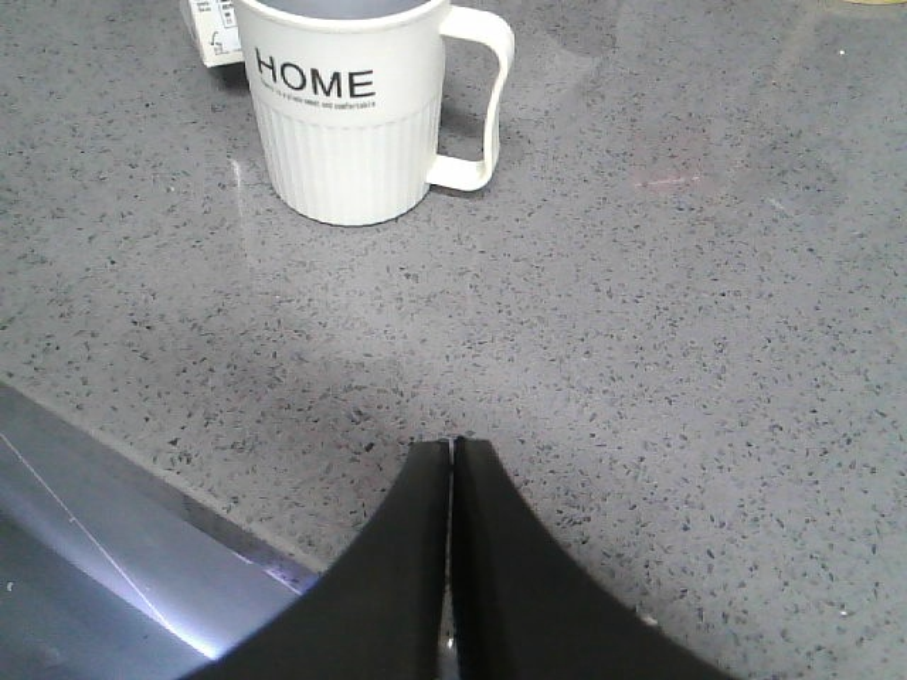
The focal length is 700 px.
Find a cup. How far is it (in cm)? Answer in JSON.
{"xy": [345, 88], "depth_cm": 25.6}
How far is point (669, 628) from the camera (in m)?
0.212
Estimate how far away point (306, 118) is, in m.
0.268
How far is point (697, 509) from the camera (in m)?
0.237
